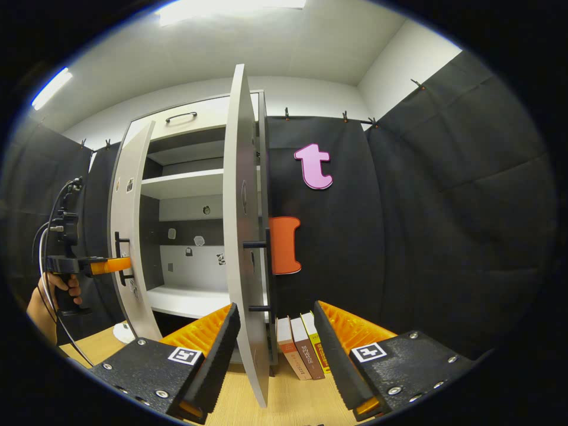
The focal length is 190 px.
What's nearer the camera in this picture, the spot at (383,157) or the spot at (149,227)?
the spot at (149,227)
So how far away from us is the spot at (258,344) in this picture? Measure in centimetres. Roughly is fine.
25 centimeters
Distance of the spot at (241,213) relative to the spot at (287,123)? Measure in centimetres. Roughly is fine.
104 centimeters
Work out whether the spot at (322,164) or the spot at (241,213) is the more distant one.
the spot at (322,164)
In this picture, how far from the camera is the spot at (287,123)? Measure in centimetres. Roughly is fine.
105 centimeters
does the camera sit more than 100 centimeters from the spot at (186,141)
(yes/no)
no
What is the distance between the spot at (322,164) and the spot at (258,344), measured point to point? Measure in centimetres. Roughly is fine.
98 centimeters
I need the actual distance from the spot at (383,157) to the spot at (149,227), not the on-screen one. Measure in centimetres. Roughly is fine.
129 centimeters
